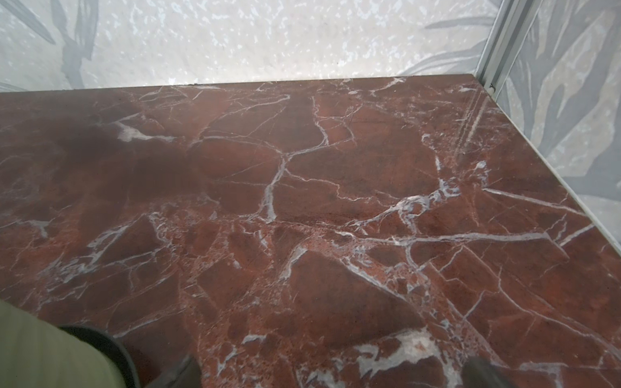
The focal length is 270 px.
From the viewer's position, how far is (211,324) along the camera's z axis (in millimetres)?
180

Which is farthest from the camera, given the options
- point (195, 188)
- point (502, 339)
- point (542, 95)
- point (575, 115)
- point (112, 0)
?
point (112, 0)

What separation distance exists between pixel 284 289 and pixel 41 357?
12.0 cm

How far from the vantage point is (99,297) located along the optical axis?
0.198 meters

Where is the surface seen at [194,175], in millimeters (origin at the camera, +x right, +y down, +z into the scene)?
(-110, -15, 274)

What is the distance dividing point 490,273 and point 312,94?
0.278 metres

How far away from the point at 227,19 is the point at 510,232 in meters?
0.398

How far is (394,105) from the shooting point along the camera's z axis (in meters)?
0.340

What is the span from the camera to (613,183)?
0.829 feet

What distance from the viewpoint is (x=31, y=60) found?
404mm

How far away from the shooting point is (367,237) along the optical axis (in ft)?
0.710

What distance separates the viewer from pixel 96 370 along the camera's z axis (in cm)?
13.1

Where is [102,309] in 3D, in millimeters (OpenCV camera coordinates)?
(-141, 74, 192)

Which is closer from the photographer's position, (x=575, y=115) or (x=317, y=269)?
(x=317, y=269)

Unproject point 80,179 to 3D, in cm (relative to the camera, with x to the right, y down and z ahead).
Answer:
(-21.8, -1.1, 27.9)

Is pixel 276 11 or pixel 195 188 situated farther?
pixel 276 11

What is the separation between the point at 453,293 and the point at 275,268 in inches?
5.13

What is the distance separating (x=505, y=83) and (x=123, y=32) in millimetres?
534

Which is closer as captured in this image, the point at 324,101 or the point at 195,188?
the point at 195,188

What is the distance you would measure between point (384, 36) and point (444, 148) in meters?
0.198

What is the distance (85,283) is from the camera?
206 millimetres

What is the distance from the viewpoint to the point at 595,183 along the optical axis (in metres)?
0.270

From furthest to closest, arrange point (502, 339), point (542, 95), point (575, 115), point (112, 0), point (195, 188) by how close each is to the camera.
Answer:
1. point (112, 0)
2. point (542, 95)
3. point (575, 115)
4. point (195, 188)
5. point (502, 339)
